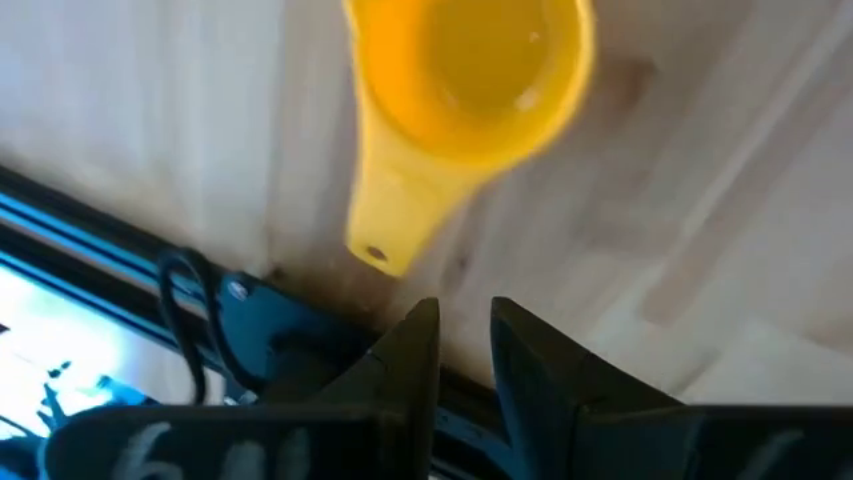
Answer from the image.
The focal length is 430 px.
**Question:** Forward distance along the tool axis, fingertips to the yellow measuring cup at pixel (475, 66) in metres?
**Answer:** 0.079 m

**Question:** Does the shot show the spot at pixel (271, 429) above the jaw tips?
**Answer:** no

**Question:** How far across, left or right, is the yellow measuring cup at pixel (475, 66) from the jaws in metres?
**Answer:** right by 0.007 m

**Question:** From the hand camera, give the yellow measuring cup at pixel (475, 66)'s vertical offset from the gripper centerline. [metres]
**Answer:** up by 0.063 m

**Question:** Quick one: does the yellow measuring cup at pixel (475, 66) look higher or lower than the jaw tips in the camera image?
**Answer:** higher

